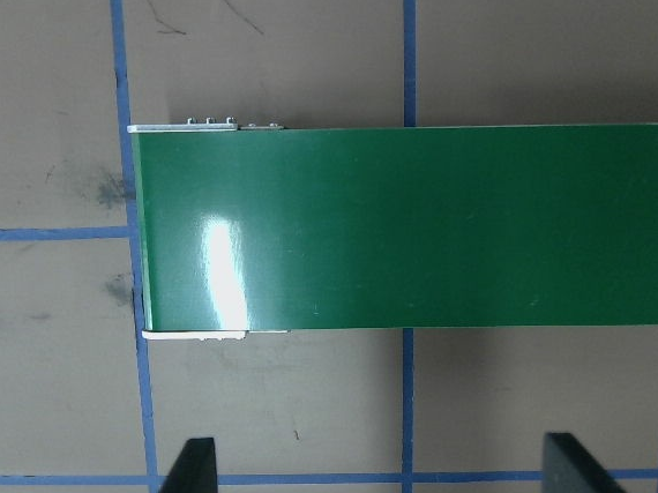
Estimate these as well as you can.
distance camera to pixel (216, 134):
392mm
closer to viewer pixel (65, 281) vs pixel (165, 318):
pixel (165, 318)
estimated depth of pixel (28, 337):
490mm
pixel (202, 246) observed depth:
406mm
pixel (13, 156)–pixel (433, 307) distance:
380mm
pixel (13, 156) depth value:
466mm
